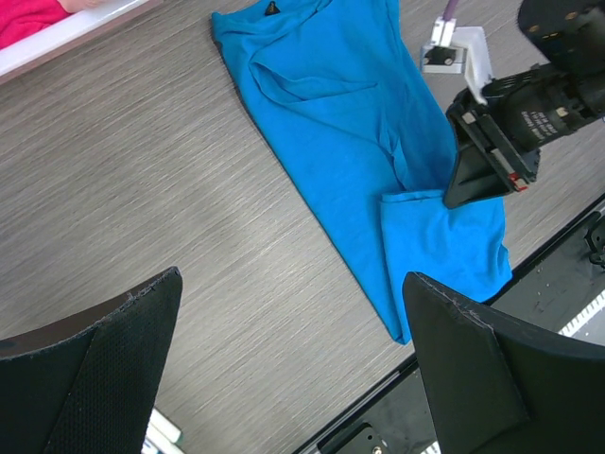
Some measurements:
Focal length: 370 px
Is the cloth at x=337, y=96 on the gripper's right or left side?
Right
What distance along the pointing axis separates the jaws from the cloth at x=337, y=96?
0.291 m
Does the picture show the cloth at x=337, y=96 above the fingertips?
Yes
